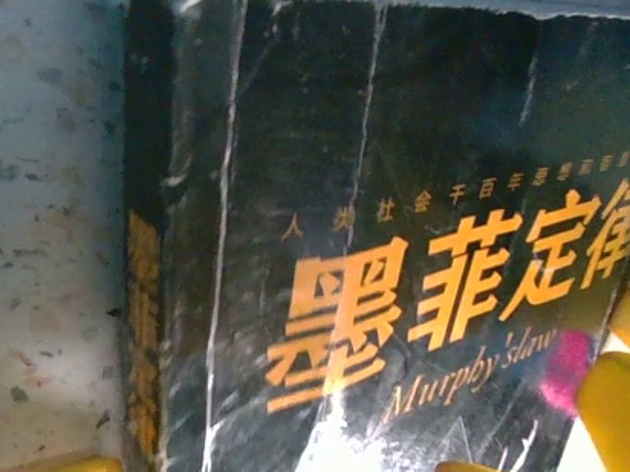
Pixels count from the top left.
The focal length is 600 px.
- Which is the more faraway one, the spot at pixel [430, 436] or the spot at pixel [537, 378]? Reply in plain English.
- As for the spot at pixel [430, 436] and the spot at pixel [537, 378], the farther away is the spot at pixel [537, 378].
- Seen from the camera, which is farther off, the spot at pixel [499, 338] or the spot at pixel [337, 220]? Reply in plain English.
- Of the spot at pixel [499, 338] and the spot at pixel [337, 220], the camera is farther from the spot at pixel [499, 338].
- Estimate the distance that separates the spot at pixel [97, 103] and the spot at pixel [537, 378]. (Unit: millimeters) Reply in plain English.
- The actual distance between the spot at pixel [97, 103] and the spot at pixel [537, 378] is close to 126 mm.
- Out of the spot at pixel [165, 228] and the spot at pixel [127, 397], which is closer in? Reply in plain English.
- The nearer to the camera, of the spot at pixel [165, 228] and the spot at pixel [127, 397], is the spot at pixel [165, 228].
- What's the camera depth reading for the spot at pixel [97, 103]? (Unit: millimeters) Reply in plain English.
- The spot at pixel [97, 103] is at a depth of 70 mm.
